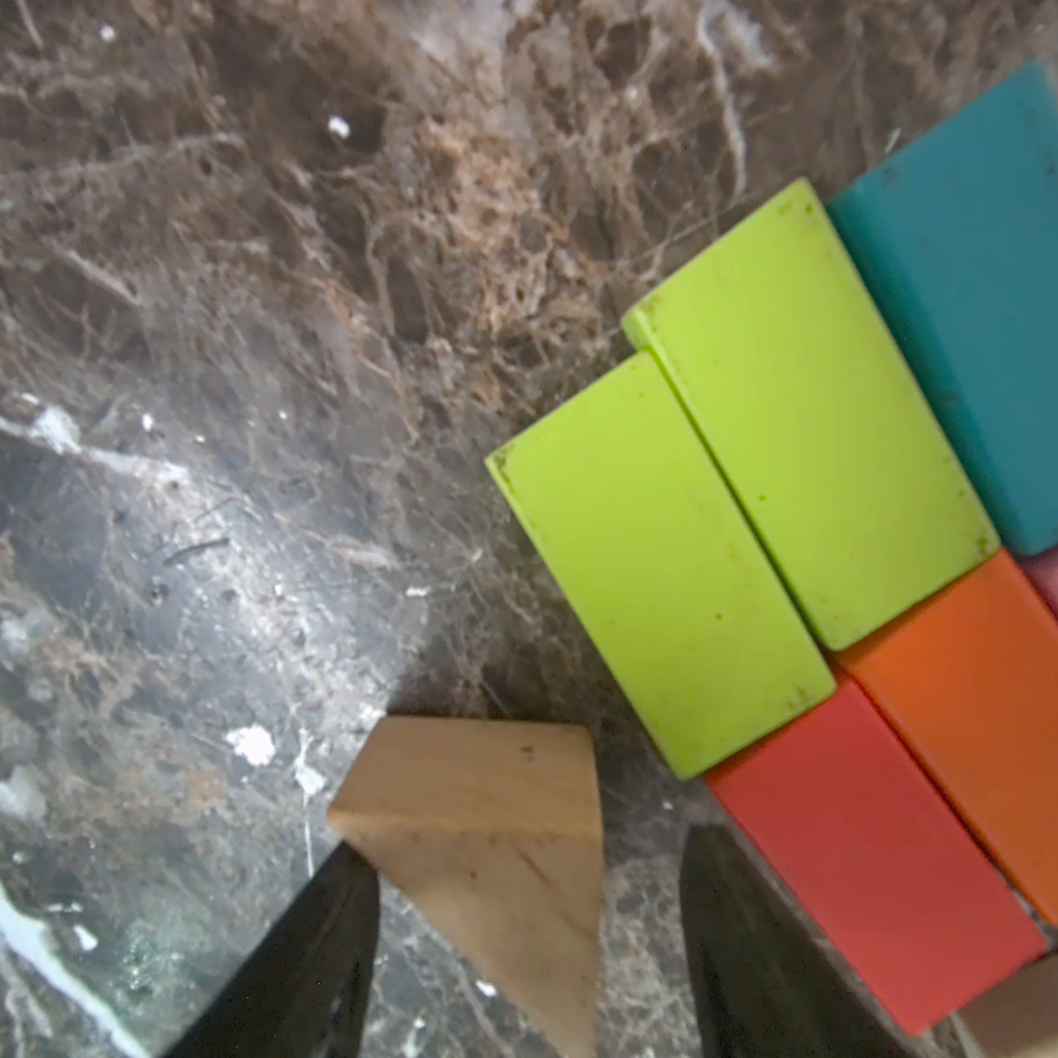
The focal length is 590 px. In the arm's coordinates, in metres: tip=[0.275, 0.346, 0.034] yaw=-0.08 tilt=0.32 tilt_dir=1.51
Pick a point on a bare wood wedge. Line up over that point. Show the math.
Bare wood wedge: pixel (488, 825)
Where the gripper would land: (537, 863)
Error right in the image ≈ -0.007 m
Error up in the image ≈ 0.010 m
Image right, in the arm's axes = (cos(yaw), sin(yaw)) = (cos(-0.08), sin(-0.08)) = (0.997, -0.080)
Image up, in the arm's axes = (-sin(yaw), cos(yaw)) = (0.080, 0.997)
Move = error right * image right + error up * image up = -0.007 * (0.997, -0.080) + 0.010 * (0.080, 0.997) = (-0.006, 0.011) m
New position = tip + move = (0.275, 0.346) + (-0.006, 0.011) = (0.269, 0.357) m
Distance to move = sqrt((-0.006)^2 + 0.011^2) = 0.013 m
Lined up to begin with (within 0.02 m)? 0.013 < 0.02, so yes
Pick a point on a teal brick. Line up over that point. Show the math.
Teal brick: pixel (1009, 303)
Where the gripper would land: (537, 863)
Error right in the image ≈ 0.068 m
Error up in the image ≈ 0.081 m
Image right, in the arm's axes = (cos(yaw), sin(yaw)) = (cos(-0.08), sin(-0.08)) = (0.997, -0.080)
Image up, in the arm's axes = (-sin(yaw), cos(yaw)) = (0.080, 0.997)
Move = error right * image right + error up * image up = 0.068 * (0.997, -0.080) + 0.081 * (0.080, 0.997) = (0.074, 0.075) m
New position = tip + move = (0.275, 0.346) + (0.074, 0.075) = (0.349, 0.421) m
Distance to move = sqrt(0.074^2 + 0.075^2) = 0.105 m
Lined up to begin with (within 0.02 m)? 0.105 >= 0.02, so no
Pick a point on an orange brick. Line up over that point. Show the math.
Orange brick: pixel (1018, 732)
Where the gripper would land: (537, 863)
Error right in the image ≈ 0.078 m
Error up in the image ≈ 0.019 m
Image right, in the arm's axes = (cos(yaw), sin(yaw)) = (cos(-0.08), sin(-0.08)) = (0.997, -0.080)
Image up, in the arm's axes = (-sin(yaw), cos(yaw)) = (0.080, 0.997)
Move = error right * image right + error up * image up = 0.078 * (0.997, -0.080) + 0.019 * (0.080, 0.997) = (0.079, 0.013) m
New position = tip + move = (0.275, 0.346) + (0.079, 0.013) = (0.354, 0.359) m
Distance to move = sqrt(0.079^2 + 0.013^2) = 0.080 m
Lined up to begin with (within 0.02 m)? 0.080 >= 0.02, so no
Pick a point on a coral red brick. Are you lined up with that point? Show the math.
Coral red brick: pixel (872, 853)
Where the gripper would land: (537, 863)
Error right in the image ≈ 0.056 m
Error up in the image ≈ -0.003 m
Image right, in the arm's axes = (cos(yaw), sin(yaw)) = (cos(-0.08), sin(-0.08)) = (0.997, -0.080)
Image up, in the arm's axes = (-sin(yaw), cos(yaw)) = (0.080, 0.997)
Move = error right * image right + error up * image up = 0.056 * (0.997, -0.080) + (-0.003) * (0.080, 0.997) = (0.056, -0.007) m
New position = tip + move = (0.275, 0.346) + (0.056, -0.007) = (0.331, 0.339) m
Distance to move = sqrt(0.056^2 + (-0.007)^2) = 0.056 m
Lined up (within 0.02 m)? 0.056 >= 0.02, so no
